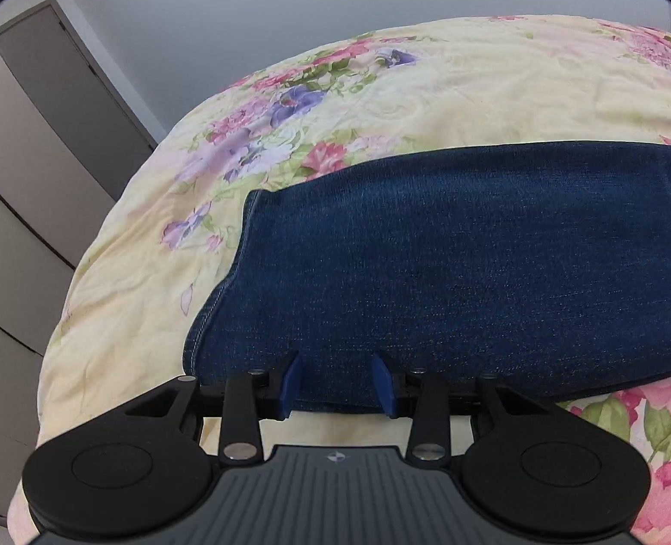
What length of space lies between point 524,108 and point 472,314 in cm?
24.0

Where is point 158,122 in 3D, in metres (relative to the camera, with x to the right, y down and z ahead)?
(-1.487, -1.275, 2.194)

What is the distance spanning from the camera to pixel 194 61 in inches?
67.71

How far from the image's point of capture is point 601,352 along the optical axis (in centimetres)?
11.9

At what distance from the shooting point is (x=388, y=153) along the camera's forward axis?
25.8cm

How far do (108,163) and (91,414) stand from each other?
228.1 cm

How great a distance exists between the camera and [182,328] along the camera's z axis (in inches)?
9.10

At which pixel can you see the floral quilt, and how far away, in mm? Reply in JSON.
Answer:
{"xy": [484, 93], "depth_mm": 286}

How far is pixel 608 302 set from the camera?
13.4 cm

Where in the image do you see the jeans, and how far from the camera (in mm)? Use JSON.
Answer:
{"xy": [441, 261], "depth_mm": 186}

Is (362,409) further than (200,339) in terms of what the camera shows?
No

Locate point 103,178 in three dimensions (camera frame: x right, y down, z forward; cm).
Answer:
(-159.8, -66.1, 171.7)

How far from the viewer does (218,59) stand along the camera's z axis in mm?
1700

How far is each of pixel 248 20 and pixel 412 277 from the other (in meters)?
2.07

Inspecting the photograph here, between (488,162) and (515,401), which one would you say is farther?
(488,162)

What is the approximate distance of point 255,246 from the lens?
239 millimetres

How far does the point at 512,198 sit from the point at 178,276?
285 mm

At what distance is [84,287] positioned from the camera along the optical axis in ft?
0.99

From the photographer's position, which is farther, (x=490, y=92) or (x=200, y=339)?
(x=490, y=92)
